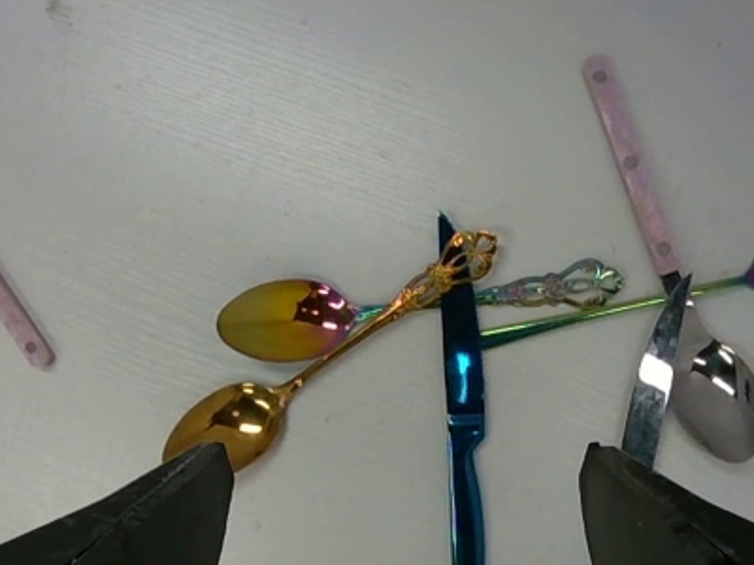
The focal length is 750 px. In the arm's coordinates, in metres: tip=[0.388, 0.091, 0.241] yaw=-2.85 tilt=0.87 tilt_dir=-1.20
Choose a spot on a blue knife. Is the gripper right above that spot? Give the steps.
Blue knife: at (462, 454)
Going straight down, the gripper lands at: (451, 402)
Gap right in the picture: about 0.006 m
Gap up in the picture: about -0.027 m
Picture right, in the arm's axes = (cos(yaw), sin(yaw)) = (cos(-2.85), sin(-2.85)) = (-0.958, -0.287)
Picture up, in the arm's axes = (-sin(yaw), cos(yaw)) = (0.287, -0.958)
Move = gap right * picture right + gap up * picture up = 0.006 * (-0.958, -0.287) + (-0.027) * (0.287, -0.958) = (-0.013, 0.024) m
Goal = tip + move = (0.388, 0.091) + (-0.013, 0.024) = (0.375, 0.115) m
Distance to move = sqrt((-0.013)^2 + 0.024^2) = 0.027 m
Lined up (within 0.02 m)? 0.027 >= 0.02, so no
